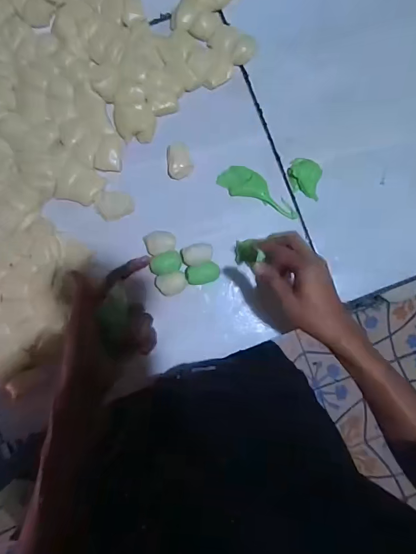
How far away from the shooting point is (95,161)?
1.621ft

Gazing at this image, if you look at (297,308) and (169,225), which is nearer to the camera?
(297,308)

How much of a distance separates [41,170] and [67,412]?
322mm

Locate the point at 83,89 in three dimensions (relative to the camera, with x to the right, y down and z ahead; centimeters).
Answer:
(-17.6, -26.6, 49.2)

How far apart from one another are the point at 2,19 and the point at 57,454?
1.877ft

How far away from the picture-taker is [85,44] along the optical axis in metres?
0.49

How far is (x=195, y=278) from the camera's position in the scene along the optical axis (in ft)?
1.63

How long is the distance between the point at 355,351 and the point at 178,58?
461 mm

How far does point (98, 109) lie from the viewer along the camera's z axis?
49.5cm

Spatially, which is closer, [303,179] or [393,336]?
[303,179]

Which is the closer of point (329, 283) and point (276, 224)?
point (329, 283)

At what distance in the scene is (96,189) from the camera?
49.7 centimetres

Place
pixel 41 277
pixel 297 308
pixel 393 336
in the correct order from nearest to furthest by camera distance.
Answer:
1. pixel 297 308
2. pixel 41 277
3. pixel 393 336

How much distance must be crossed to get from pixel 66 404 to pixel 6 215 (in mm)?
279

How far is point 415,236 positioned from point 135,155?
571 millimetres

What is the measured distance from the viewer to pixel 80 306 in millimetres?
357

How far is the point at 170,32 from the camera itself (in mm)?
503

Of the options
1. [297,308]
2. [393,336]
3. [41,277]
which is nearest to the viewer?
[297,308]

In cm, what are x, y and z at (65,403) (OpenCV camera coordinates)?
(-14.3, 12.7, 35.6)

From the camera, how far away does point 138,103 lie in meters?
0.50

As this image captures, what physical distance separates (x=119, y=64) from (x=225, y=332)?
41.4cm

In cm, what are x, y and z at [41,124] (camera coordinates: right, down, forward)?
(-23.2, -21.4, 48.7)

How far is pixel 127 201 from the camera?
1.642 feet
